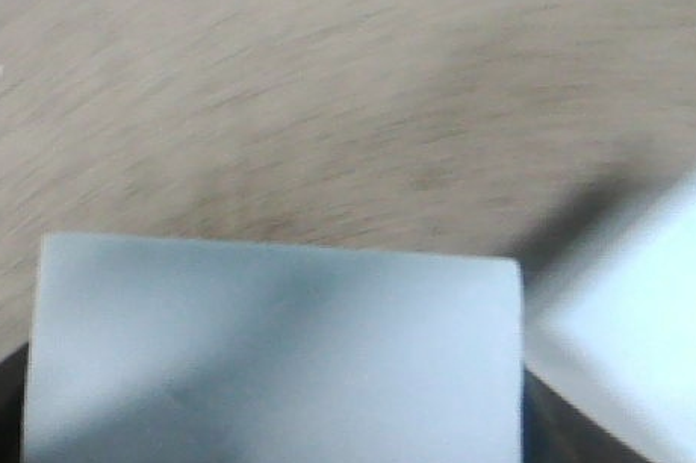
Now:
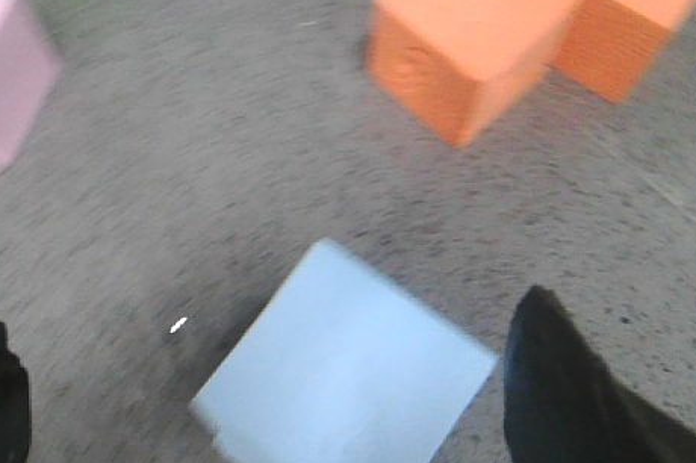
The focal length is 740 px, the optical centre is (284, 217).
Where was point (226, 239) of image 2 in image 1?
[514, 55]
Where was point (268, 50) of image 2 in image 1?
out of view
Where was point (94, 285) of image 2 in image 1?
[330, 89]
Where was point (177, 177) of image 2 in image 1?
out of view
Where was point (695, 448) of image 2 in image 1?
on the gripper
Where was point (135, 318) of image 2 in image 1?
[382, 142]
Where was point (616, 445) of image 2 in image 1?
on the gripper
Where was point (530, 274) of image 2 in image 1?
out of view
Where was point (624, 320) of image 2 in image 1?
out of view
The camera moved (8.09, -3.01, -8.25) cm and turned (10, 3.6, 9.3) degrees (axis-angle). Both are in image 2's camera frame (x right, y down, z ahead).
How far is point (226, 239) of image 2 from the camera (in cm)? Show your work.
In image 1: (514, 55)
Lens distortion: small
Corrected for the turn = (514, 55) rotated by (-10, -3.6, -9.3) degrees = (441, 158)
Disparity in x = 441 − 226 = 215 px
Pixels from centre = 441 − 284 = 157 px
Depth = (focal length × move right − pixels from centre × move ahead) / disparity = (740 × 8.09 − 157 × (-8.25)) / 215 = (5986.6 − (-1295.25)) / 215 = 7281.85 / 215 = 33.9 cm
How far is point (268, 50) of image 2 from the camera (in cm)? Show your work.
In image 1: out of view, so can't triangulate
Estimated depth ≈ 38.0 cm
